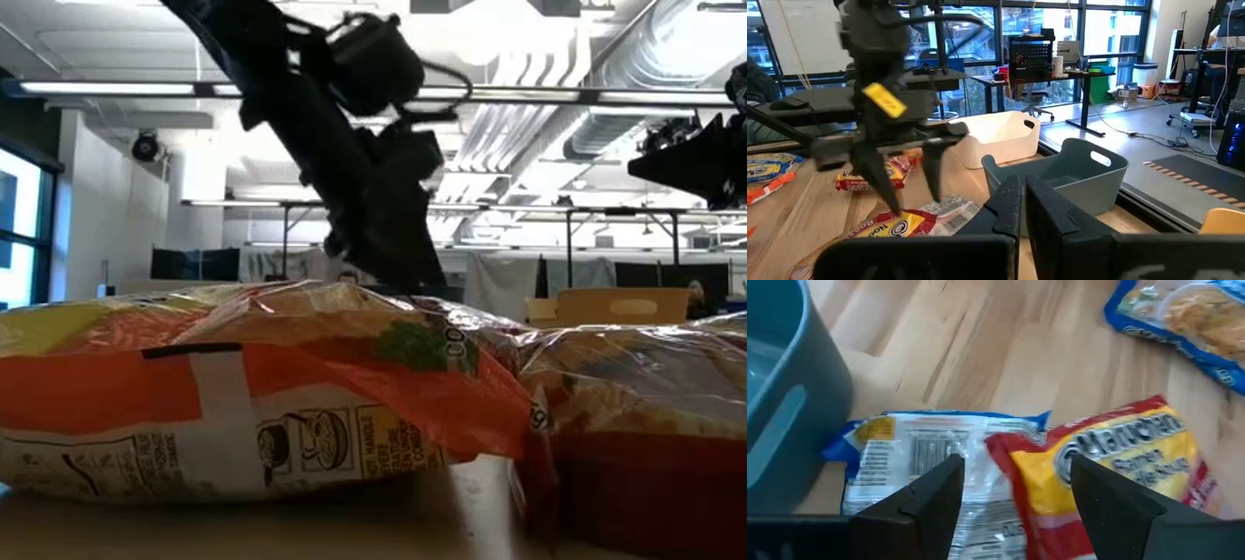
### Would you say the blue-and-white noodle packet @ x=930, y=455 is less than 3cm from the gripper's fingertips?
Nope.

